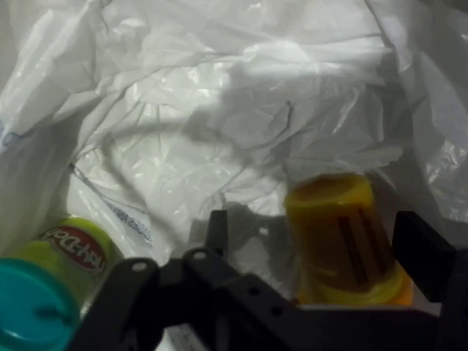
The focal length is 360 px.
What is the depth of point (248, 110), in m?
0.161
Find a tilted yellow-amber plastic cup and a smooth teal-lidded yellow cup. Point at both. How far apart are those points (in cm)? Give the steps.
Tilted yellow-amber plastic cup: at (343, 248), depth ≈ 13.8 cm
Smooth teal-lidded yellow cup: at (36, 295), depth ≈ 15.1 cm
Offset in the image plane ≈ 12.8 cm
Depth offset = 15.1 - 13.8 = 1.3 cm
Distance = √(offset in the image plane² + depth offset²) = √(12.8² + 1.3²) = 12.9 cm
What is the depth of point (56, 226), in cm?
18.2
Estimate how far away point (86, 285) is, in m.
0.167
